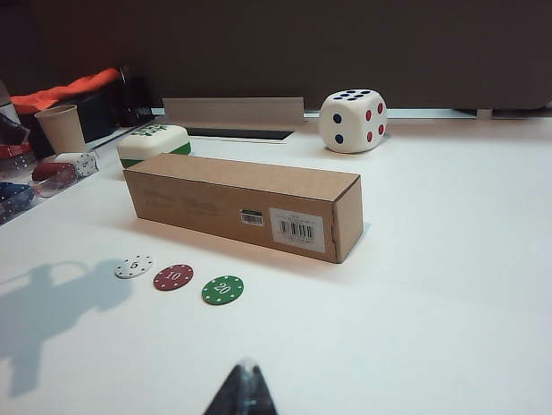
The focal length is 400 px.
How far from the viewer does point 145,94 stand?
99.4cm

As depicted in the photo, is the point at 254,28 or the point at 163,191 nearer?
the point at 163,191

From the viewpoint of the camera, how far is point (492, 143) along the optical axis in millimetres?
584

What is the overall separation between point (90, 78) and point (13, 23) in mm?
2348

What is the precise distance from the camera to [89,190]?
0.647 metres

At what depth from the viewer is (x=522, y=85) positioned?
0.627 meters

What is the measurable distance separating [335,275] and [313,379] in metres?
0.113

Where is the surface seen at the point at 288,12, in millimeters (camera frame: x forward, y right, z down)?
(748, 24, -358)

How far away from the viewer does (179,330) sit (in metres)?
0.338

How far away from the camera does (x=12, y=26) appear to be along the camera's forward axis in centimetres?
273.6

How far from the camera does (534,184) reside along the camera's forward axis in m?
0.463

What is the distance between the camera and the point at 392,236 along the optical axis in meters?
0.412

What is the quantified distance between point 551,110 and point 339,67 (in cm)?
36.5

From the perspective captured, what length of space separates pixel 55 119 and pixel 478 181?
714 mm

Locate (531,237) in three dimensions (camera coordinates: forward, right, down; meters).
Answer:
(0.377, 0.240, 0.028)

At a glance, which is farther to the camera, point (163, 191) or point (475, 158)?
point (475, 158)

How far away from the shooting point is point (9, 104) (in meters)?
0.727

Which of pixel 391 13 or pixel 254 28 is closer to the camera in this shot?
pixel 391 13

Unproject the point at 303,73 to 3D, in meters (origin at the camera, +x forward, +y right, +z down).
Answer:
(0.796, 0.053, -0.262)

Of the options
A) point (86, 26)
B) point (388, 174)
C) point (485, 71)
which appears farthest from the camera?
point (86, 26)

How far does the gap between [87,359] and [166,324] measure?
6.4 centimetres

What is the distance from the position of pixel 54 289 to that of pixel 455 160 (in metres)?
0.509

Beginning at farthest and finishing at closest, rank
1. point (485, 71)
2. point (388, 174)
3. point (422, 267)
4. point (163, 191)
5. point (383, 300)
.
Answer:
point (485, 71), point (388, 174), point (163, 191), point (422, 267), point (383, 300)
